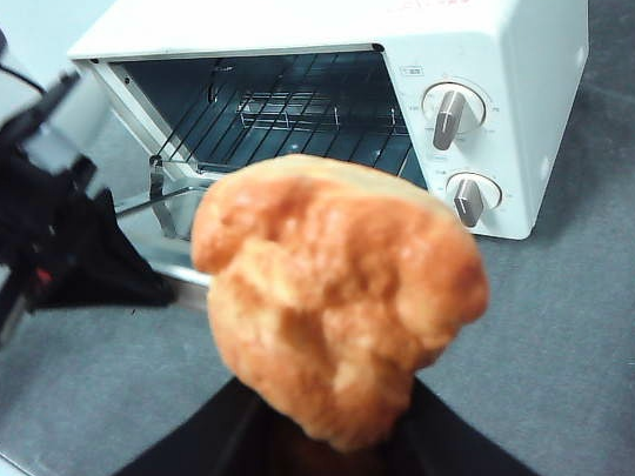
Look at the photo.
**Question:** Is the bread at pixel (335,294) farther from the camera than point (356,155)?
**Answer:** nope

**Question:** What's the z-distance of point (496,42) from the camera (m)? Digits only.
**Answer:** 0.260

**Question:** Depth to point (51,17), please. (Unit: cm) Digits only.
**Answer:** 104.2

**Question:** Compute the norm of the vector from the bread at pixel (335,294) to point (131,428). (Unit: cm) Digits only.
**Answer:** 43.1

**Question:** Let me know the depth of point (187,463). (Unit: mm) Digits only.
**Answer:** 75

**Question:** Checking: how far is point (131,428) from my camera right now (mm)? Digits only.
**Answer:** 451

